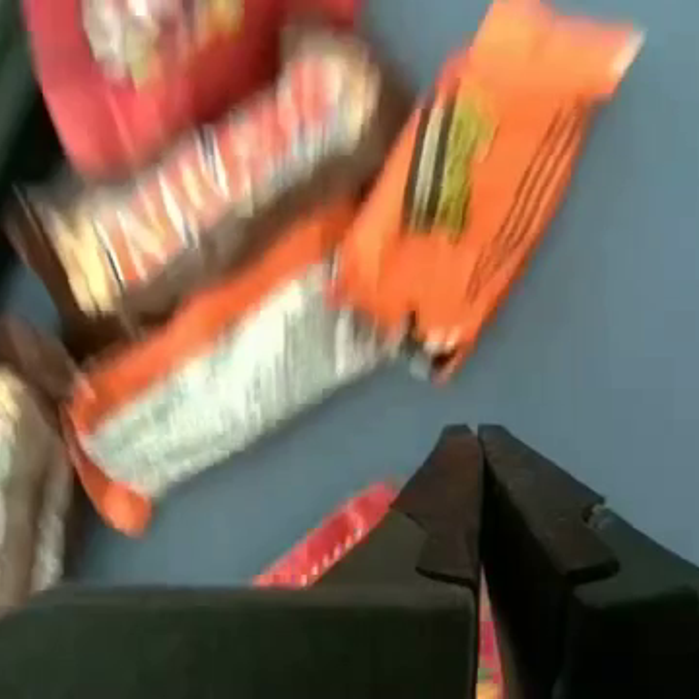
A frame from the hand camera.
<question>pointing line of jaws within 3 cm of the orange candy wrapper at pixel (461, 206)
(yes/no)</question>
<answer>No</answer>
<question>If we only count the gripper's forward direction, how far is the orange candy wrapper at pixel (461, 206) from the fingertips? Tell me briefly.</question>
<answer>Estimated 2.6 cm.</answer>
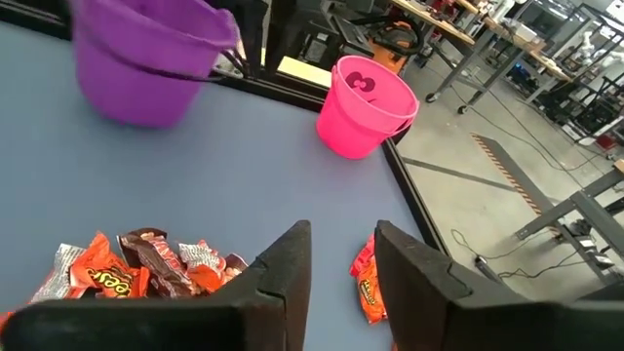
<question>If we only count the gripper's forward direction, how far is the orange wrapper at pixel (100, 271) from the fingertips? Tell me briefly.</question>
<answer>Estimated 9.2 cm.</answer>
